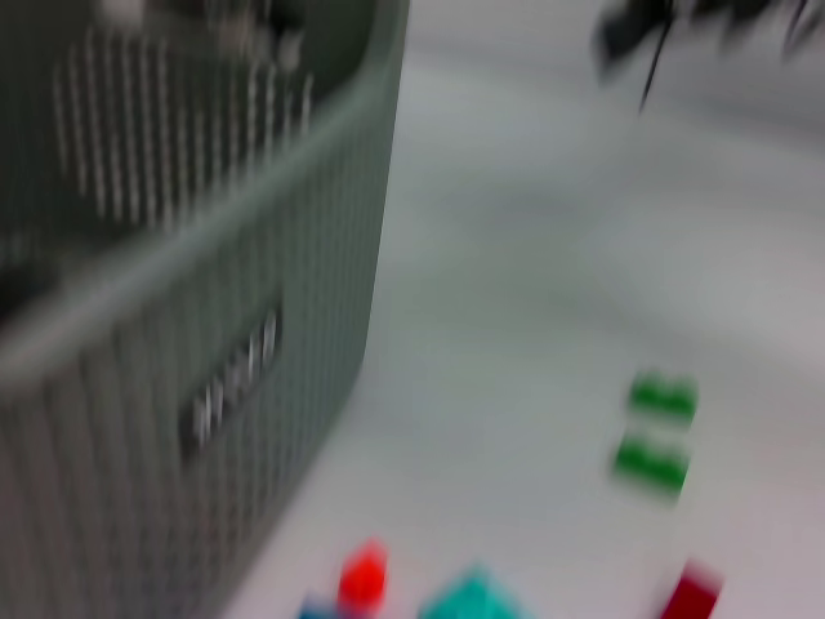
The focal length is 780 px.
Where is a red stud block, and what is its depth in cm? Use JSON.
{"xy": [359, 589], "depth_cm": 30.1}
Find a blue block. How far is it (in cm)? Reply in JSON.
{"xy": [477, 599], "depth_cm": 30.5}
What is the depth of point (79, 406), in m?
0.167
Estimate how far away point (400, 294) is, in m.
0.516
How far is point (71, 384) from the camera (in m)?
0.162
